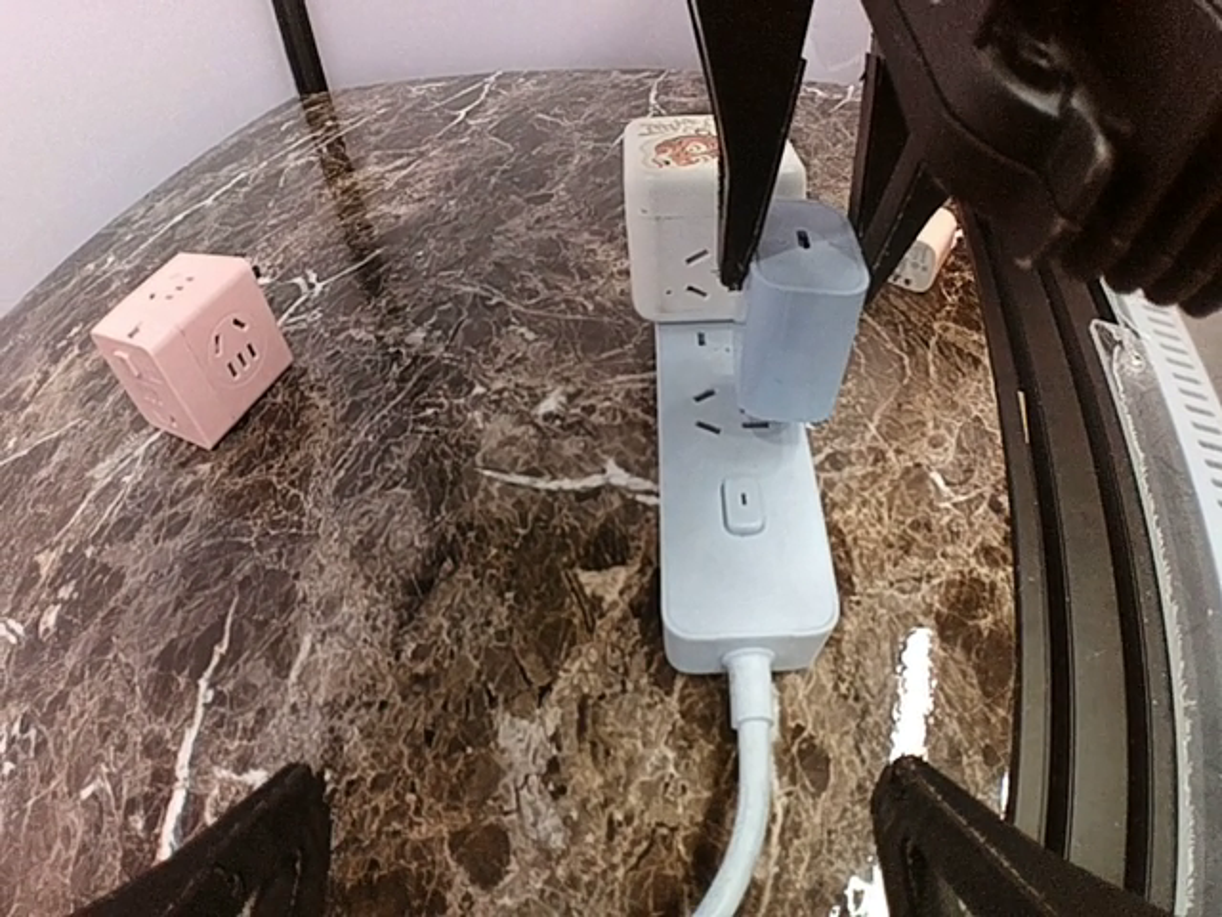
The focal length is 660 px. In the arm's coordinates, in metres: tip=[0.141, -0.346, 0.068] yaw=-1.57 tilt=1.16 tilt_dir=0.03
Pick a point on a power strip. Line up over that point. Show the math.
Power strip: at (749, 581)
Going straight down, the gripper lands at: (628, 859)
Error right in the picture ≈ 0.032 m
Error up in the picture ≈ 0.061 m
Picture right, in the arm's axes = (cos(yaw), sin(yaw)) = (cos(-1.57), sin(-1.57)) = (0.001, -1.000)
Picture up, in the arm's axes = (-sin(yaw), cos(yaw)) = (1.000, 0.001)
Move = error right × picture right + error up × picture up = 0.032 × (0.001, -1.000) + 0.061 × (1.000, 0.001) = (0.061, -0.032) m
New position = tip + move = (0.141, -0.346) + (0.061, -0.032) = (0.202, -0.378) m
Distance to move = √(0.061² + (-0.032)²) = 0.069 m
Already lined up (within 0.02 m)? 0.069 ≥ 0.02, so no
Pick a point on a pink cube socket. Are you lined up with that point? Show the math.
Pink cube socket: at (193, 344)
Going straight down, the gripper lands at: (628, 859)
Error right in the picture ≈ -0.161 m
Error up in the picture ≈ 0.160 m
Picture right, in the arm's axes = (cos(yaw), sin(yaw)) = (cos(-1.57), sin(-1.57)) = (0.001, -1.000)
Picture up, in the arm's axes = (-sin(yaw), cos(yaw)) = (1.000, 0.001)
Move = error right × picture right + error up × picture up = -0.161 × (0.001, -1.000) + 0.160 × (1.000, 0.001) = (0.160, 0.161) m
New position = tip + move = (0.141, -0.346) + (0.160, 0.161) = (0.301, -0.185) m
Distance to move = √(0.160² + 0.161²) = 0.227 m
Lined up (within 0.02 m)? 0.227 ≥ 0.02, so no
